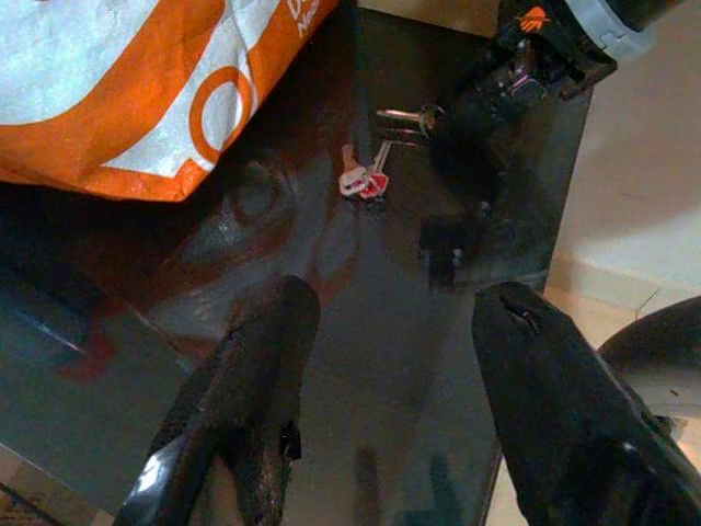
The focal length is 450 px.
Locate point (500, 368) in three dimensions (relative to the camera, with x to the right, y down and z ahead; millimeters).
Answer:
(28, 21, 86)

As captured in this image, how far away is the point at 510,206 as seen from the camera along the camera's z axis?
266 millimetres

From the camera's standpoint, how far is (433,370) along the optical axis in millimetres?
218

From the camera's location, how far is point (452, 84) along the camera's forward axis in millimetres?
265

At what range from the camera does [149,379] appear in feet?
0.745

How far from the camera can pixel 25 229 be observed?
0.279 m

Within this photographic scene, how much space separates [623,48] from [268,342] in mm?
206

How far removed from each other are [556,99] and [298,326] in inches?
11.71

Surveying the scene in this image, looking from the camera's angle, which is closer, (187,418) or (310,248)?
(187,418)

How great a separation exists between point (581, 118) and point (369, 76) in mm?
156

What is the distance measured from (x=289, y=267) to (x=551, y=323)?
189 mm

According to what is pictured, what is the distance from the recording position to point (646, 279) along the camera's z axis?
0.834 meters

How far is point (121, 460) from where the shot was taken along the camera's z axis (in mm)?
208

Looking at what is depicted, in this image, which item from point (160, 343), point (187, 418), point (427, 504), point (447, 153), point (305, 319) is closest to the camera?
point (187, 418)

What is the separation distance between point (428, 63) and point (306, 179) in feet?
0.487

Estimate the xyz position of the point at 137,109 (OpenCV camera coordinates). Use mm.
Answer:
(-115, -82, 236)

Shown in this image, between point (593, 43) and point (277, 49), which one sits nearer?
point (593, 43)

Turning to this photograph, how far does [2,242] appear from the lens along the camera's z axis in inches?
10.86

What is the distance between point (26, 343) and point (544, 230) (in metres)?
0.297

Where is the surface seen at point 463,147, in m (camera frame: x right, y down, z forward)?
(0.073, -0.075, 0.292)

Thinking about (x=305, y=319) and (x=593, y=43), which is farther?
(x=593, y=43)

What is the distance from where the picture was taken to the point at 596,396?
2.50 inches

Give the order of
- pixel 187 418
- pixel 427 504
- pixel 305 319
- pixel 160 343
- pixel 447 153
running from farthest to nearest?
pixel 447 153 > pixel 160 343 > pixel 427 504 > pixel 305 319 > pixel 187 418
